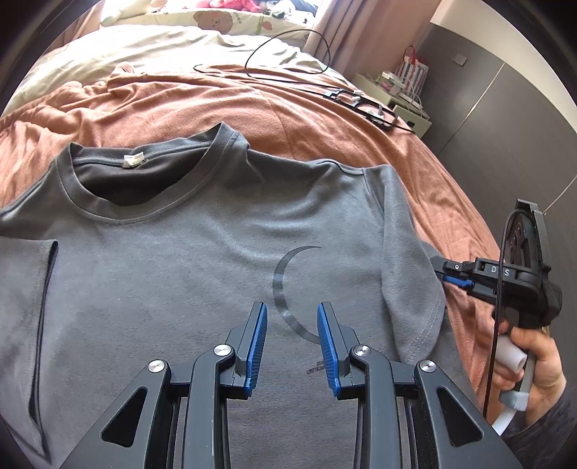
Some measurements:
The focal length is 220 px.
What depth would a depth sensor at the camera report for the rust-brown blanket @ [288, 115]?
The distance between the lens and the rust-brown blanket @ [288, 115] is 269 millimeters.
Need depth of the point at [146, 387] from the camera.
Looking through the camera, the point at [146, 387] is about 53 millimeters away.
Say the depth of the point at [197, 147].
The camera's distance to the point at [197, 147] comes out to 203 millimeters.
